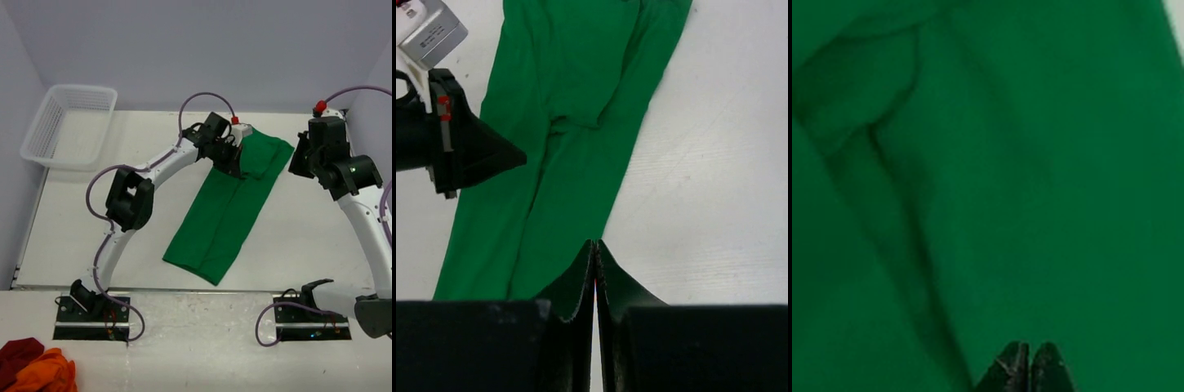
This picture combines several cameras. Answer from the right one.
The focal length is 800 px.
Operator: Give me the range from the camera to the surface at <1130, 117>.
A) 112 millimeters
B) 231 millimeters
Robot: B) 231 millimeters
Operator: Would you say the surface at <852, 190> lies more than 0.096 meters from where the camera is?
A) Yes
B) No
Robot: A) Yes
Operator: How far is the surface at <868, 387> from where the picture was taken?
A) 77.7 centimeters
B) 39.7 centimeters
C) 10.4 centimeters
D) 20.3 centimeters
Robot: D) 20.3 centimeters
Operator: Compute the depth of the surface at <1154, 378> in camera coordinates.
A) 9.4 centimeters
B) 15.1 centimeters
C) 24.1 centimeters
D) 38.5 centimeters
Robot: C) 24.1 centimeters
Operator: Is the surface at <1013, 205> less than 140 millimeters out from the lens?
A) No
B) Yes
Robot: A) No
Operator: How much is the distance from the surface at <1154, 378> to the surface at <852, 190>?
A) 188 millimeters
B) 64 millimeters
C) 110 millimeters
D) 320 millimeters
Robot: C) 110 millimeters
